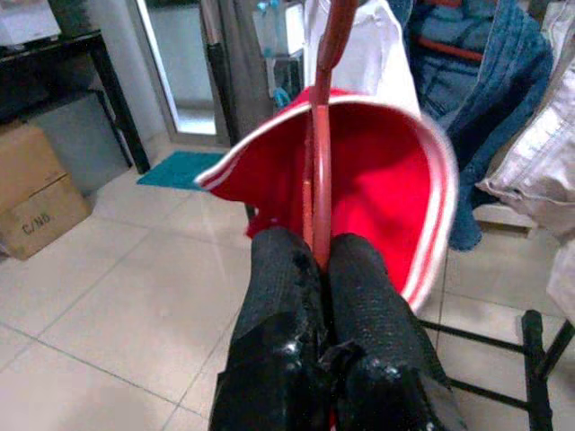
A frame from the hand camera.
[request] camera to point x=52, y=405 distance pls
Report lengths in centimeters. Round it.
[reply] 89
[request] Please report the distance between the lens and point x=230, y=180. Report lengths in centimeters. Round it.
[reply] 15
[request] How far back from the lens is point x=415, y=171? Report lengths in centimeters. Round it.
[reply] 12
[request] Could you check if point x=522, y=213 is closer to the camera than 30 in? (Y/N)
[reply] Y.
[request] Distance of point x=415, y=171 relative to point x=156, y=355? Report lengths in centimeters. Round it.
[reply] 101
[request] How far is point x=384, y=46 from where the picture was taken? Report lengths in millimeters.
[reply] 424
